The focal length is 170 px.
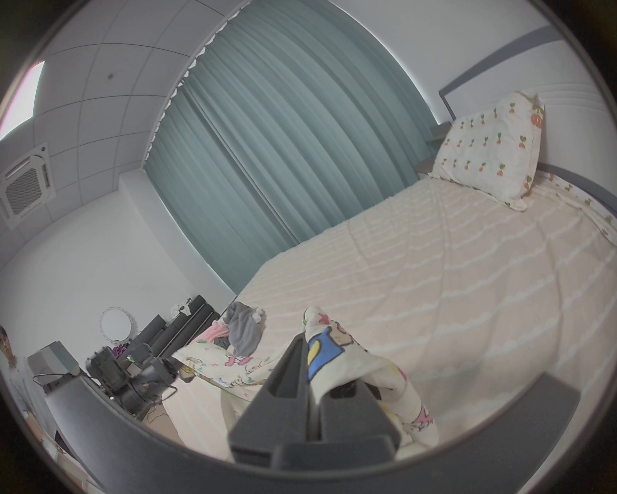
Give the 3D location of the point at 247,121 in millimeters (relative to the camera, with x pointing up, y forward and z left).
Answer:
(1190, 1294, 579)

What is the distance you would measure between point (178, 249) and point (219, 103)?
2049 millimetres

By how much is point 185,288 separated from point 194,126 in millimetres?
2293

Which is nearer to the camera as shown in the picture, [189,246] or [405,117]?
[405,117]

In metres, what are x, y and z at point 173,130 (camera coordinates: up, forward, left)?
(1.502, 1.490, 1.737)

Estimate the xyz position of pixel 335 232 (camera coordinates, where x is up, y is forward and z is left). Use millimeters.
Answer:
(99, 1122, -189)

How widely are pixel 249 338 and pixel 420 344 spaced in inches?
22.38

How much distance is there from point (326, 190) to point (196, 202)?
1.73 meters

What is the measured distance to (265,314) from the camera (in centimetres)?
74.1

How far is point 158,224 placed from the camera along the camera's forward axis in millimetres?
1984

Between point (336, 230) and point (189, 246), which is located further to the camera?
point (189, 246)

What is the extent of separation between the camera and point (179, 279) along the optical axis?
7.085 ft

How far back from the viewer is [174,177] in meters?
1.84

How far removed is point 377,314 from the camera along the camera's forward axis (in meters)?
0.38

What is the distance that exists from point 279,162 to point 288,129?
311mm

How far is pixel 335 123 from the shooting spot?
114.4cm

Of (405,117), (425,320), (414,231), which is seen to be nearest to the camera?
(425,320)

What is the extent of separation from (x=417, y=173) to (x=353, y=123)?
26.60 inches

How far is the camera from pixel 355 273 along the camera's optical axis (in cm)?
58.7

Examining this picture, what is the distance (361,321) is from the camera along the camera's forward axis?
1.276 feet

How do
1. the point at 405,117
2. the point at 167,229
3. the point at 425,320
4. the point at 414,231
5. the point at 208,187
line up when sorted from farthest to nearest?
the point at 167,229
the point at 208,187
the point at 405,117
the point at 414,231
the point at 425,320

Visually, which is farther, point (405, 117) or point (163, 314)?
point (163, 314)

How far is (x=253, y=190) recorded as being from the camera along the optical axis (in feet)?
5.36
